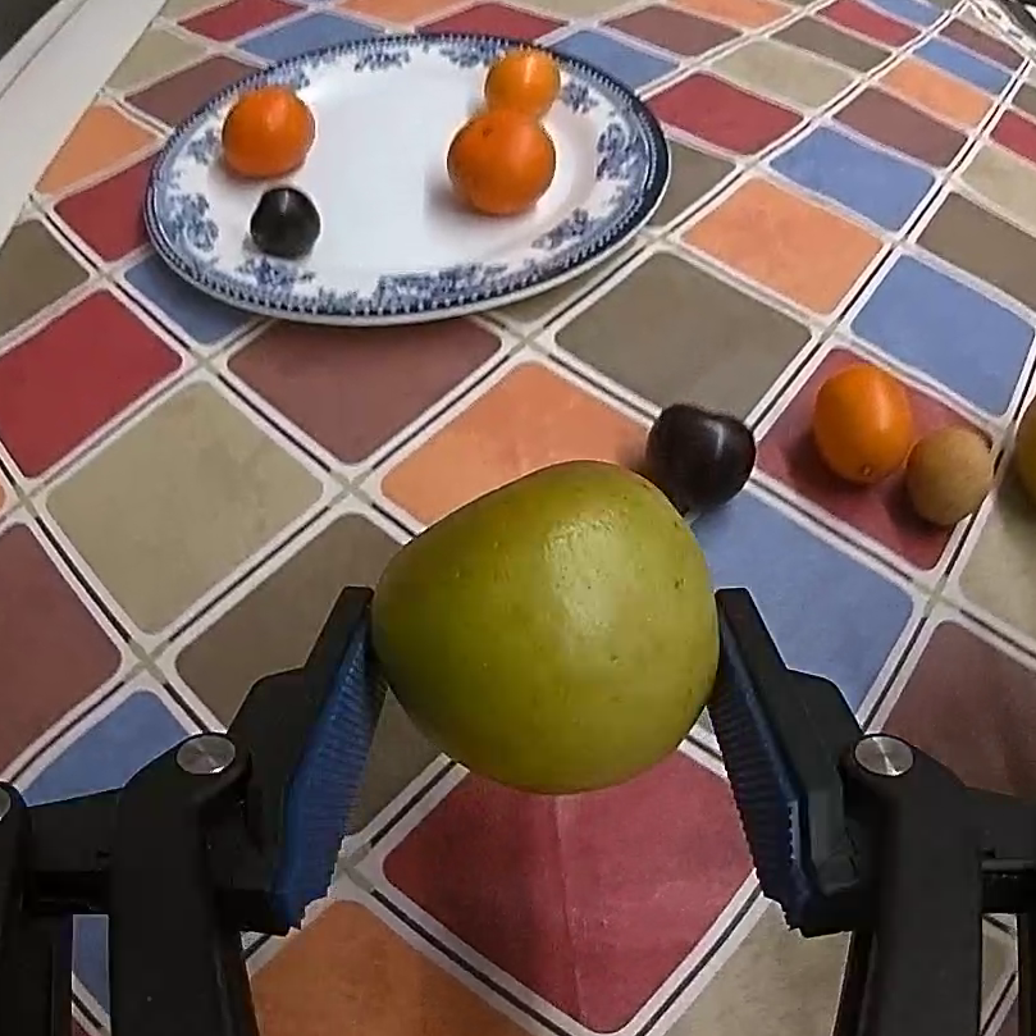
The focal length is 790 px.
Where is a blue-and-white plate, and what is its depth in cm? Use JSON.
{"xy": [398, 250], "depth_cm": 27.8}
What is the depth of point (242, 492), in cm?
21.3
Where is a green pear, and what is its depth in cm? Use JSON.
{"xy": [548, 625], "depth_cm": 8.8}
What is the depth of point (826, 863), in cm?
6.6
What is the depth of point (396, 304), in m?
0.24
